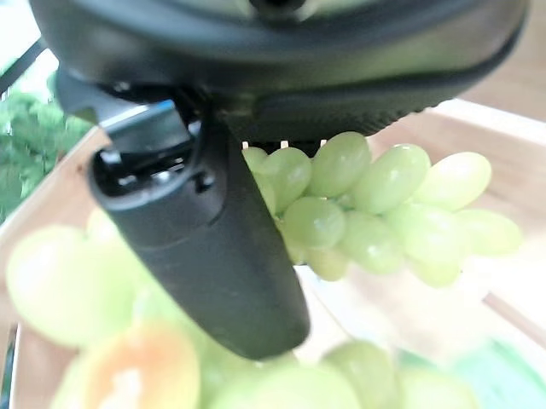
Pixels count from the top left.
Operator: Give me the range from the camera to the point at (326, 129).
Robot: 85mm
Operator: Give me the range from the camera to the point at (39, 266).
Robot: 63mm
Operator: Give me the range from the camera to the point at (481, 41).
Robot: 44mm
Operator: Give me the range from the camera to the point at (256, 289).
Robot: 65mm
Operator: Give me the range from the camera to the point at (177, 315).
Robot: 67mm
